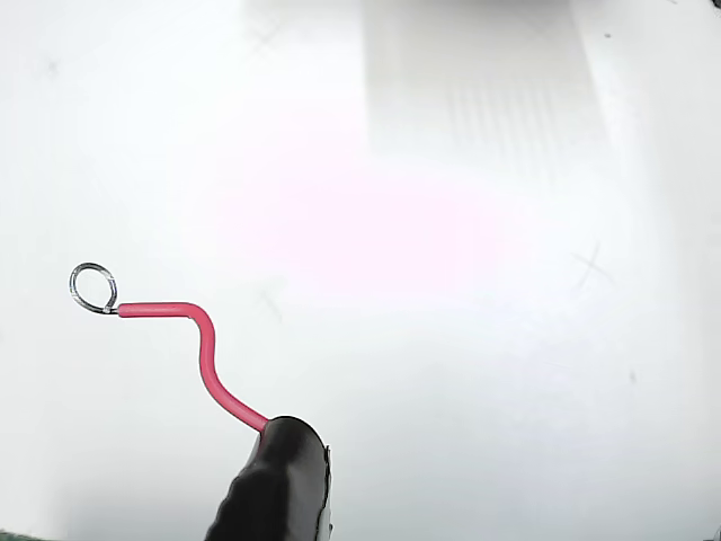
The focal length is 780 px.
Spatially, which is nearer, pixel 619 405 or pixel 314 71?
pixel 619 405

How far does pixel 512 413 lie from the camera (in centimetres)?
23.1

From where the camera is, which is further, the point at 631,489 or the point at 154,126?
the point at 154,126

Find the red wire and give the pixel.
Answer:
(204, 351)

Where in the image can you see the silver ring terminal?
(92, 286)

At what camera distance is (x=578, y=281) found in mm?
246

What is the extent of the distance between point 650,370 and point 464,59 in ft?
0.44

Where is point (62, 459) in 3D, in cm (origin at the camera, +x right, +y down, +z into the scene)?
(-10.6, 6.2, 23.1)

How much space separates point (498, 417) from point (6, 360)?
17.0 centimetres

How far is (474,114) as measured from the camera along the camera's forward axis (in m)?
0.27

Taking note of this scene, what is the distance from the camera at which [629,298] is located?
242mm

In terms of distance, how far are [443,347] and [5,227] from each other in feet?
0.56

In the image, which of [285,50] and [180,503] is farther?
[285,50]

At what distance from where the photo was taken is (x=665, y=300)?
0.791ft

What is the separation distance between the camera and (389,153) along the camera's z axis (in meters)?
0.27

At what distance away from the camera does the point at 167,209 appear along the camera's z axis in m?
0.26

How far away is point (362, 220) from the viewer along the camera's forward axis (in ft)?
0.85

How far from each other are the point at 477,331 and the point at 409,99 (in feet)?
0.30

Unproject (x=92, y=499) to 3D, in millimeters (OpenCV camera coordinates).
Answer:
(-94, 74, 226)
